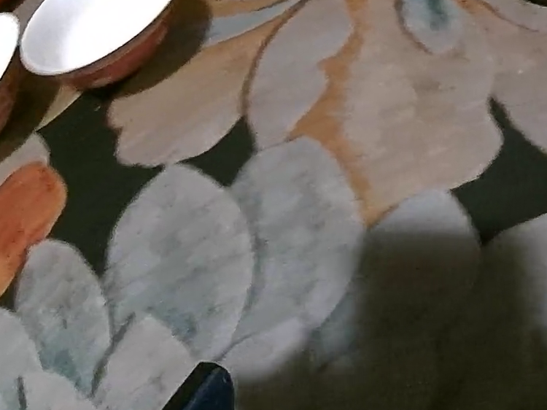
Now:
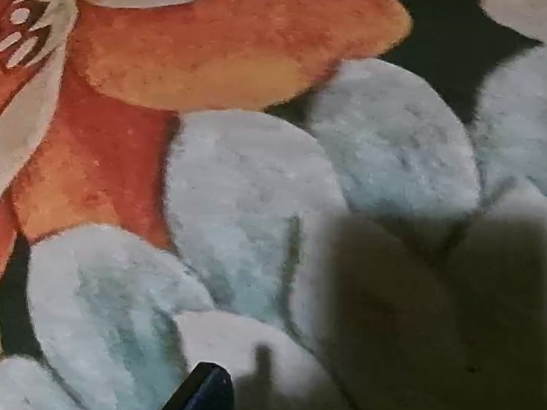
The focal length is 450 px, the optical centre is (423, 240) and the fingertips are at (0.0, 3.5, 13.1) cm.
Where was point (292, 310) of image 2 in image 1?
out of view
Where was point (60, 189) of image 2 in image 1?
out of view
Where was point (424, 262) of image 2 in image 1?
[85, 395]
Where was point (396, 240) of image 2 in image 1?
[68, 382]
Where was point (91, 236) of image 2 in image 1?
out of view
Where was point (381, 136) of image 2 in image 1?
[51, 306]
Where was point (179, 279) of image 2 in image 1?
out of view
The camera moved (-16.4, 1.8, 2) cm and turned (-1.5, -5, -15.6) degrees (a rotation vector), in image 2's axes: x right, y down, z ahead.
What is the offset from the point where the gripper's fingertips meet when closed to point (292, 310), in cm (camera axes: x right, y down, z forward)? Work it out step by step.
Match in image 1: out of view, so can't triangulate
Estimated depth ≈ 14.6 cm
Right of the camera ≈ -4.4 cm
Down from the camera ≈ 2.4 cm
From the fingertips = (right, down, depth) − fingertips = (-4.4, 2.4, 14.6) − (0.0, 3.5, 13.1) = (-4.4, -1.1, 1.5) cm
Between the fingers? no
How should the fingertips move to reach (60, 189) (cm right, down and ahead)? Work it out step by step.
Match in image 1: out of view, so can't triangulate
Estimated depth ≈ 13.7 cm
Right of the camera ≈ -14.7 cm
Down from the camera ≈ -2.1 cm
From the fingertips = (right, down, depth) − fingertips = (-14.7, -2.1, 13.7) − (0.0, 3.5, 13.1) = (-14.7, -5.6, 0.6) cm
Between the fingers? no
